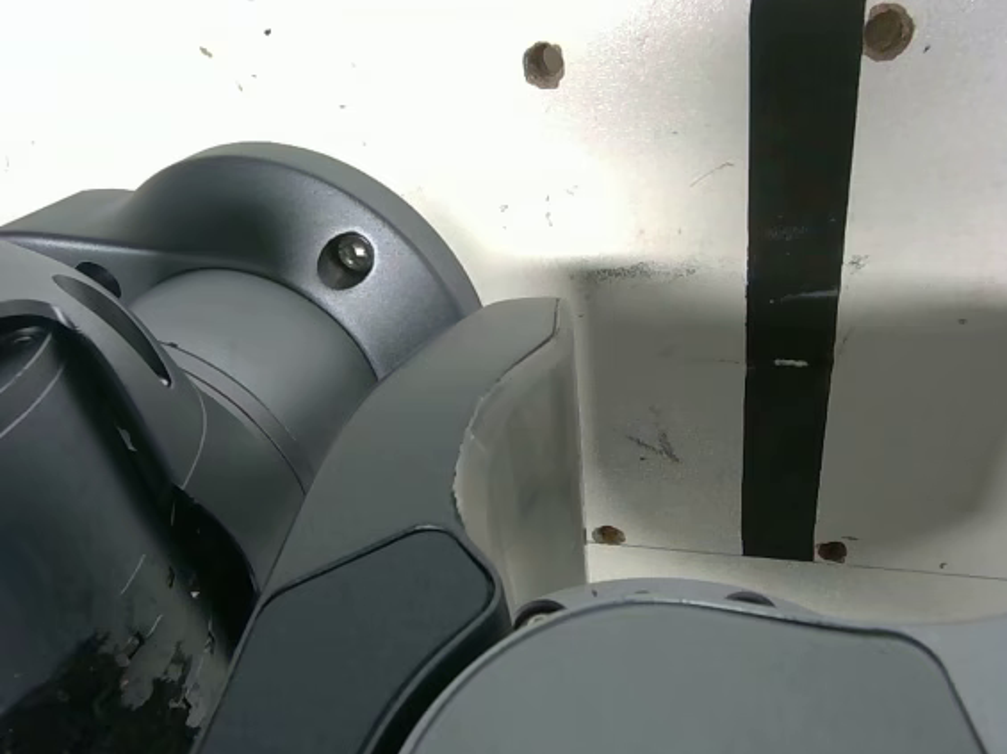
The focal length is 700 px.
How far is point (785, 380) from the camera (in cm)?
16.9
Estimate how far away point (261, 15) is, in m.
0.146
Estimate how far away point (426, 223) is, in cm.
16.4
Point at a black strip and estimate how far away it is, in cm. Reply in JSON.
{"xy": [797, 262], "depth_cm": 15.2}
